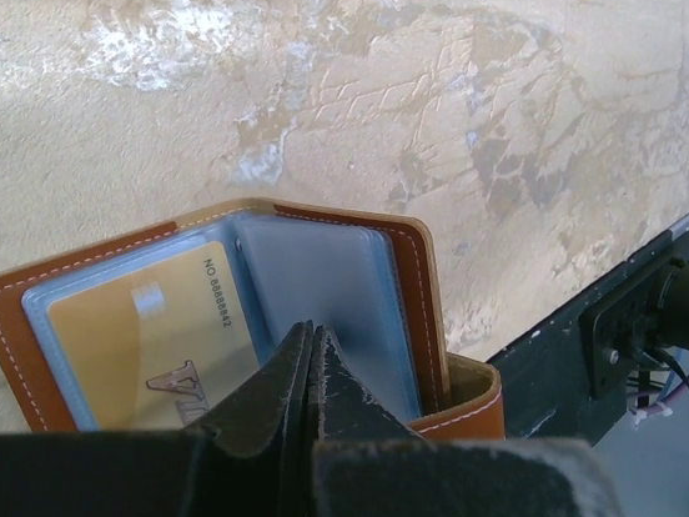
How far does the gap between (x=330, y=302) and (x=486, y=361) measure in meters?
0.16

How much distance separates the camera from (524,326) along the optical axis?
0.942ft

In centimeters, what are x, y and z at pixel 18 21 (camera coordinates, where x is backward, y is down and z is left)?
(-12.3, -6.1, 8.4)

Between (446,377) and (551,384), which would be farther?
(551,384)

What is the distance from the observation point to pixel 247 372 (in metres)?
0.17

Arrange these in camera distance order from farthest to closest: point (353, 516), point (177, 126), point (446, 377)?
1. point (177, 126)
2. point (446, 377)
3. point (353, 516)

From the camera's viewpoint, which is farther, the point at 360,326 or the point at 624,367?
the point at 624,367

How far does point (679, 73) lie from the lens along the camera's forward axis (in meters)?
0.34

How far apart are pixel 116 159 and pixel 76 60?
0.093ft

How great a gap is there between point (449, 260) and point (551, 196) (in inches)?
3.37

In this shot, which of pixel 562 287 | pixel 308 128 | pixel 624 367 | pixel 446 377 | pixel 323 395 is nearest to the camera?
pixel 323 395

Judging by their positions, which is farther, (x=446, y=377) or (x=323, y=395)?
(x=446, y=377)

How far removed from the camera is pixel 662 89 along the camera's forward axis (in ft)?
1.08

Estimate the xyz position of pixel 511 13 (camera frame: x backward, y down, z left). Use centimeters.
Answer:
(-22.9, -11.6, -7.9)

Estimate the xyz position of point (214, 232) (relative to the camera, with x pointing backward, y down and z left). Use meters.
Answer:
(-0.158, -0.008, 0.043)

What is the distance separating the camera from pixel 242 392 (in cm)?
9.2

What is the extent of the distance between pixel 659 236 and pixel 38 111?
40.4 cm

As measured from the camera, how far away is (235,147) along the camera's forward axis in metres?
0.16

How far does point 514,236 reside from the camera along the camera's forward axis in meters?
0.27

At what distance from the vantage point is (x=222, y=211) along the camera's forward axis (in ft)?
0.54

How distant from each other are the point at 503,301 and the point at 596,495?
250 millimetres

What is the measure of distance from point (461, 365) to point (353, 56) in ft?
0.40

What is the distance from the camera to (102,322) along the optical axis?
140 mm
